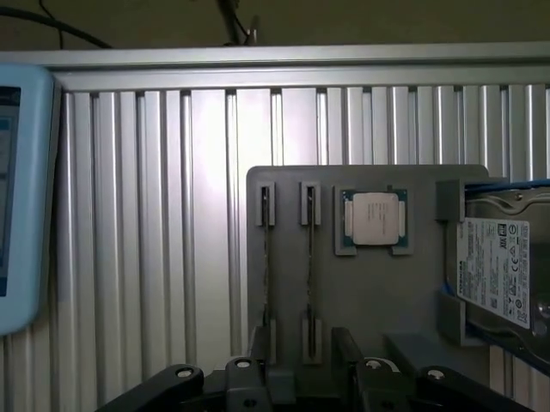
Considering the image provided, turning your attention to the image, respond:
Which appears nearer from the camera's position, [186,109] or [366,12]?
[186,109]

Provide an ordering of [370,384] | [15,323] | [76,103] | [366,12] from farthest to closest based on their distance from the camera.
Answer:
[366,12] > [76,103] > [15,323] > [370,384]

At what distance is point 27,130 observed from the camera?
0.857ft

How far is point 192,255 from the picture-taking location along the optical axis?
0.981 feet

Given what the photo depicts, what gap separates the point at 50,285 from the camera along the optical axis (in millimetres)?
298

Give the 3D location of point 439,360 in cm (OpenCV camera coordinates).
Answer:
(11.4, 10.4, 23.2)

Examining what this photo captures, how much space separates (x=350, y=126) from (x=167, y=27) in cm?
115.6

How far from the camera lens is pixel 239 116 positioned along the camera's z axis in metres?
0.30

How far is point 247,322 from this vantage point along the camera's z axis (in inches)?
11.40

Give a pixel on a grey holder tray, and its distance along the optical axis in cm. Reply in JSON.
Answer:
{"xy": [362, 292], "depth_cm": 28.7}

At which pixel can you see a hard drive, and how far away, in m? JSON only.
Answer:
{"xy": [503, 266], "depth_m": 0.210}

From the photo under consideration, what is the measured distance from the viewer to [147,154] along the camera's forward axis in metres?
0.30

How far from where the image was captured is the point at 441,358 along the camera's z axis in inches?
9.28

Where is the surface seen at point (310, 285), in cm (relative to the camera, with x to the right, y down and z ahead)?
(3.0, 6.3, 28.3)

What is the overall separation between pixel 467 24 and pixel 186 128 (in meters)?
1.29

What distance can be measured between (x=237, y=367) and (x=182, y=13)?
4.471 ft

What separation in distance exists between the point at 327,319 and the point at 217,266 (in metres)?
0.10

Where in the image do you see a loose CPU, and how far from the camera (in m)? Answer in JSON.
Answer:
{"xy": [375, 220], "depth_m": 0.274}

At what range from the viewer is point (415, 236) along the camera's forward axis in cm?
28.7

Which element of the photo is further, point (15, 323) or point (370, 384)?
point (15, 323)

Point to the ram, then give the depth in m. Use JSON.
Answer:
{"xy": [310, 275], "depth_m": 0.284}
